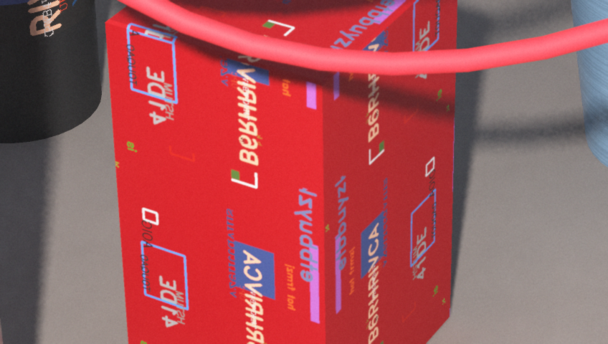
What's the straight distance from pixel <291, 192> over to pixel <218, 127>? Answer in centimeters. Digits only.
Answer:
2.6
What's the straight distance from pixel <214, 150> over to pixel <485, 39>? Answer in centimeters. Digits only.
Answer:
25.5
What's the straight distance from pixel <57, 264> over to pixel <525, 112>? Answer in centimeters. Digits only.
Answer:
18.1
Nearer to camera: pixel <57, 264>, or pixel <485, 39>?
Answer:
pixel <57, 264>
